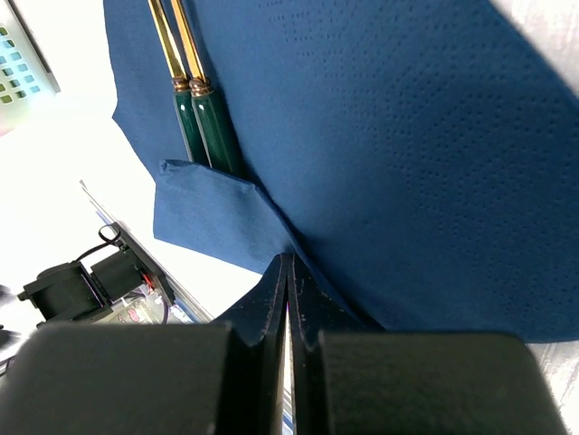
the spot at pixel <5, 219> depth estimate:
0.662 m
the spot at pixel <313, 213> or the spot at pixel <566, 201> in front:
the spot at pixel <566, 201>
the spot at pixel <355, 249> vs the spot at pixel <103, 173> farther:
the spot at pixel <103, 173>
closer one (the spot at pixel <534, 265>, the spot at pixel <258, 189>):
the spot at pixel <534, 265>
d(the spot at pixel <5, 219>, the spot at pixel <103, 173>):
0.390 m
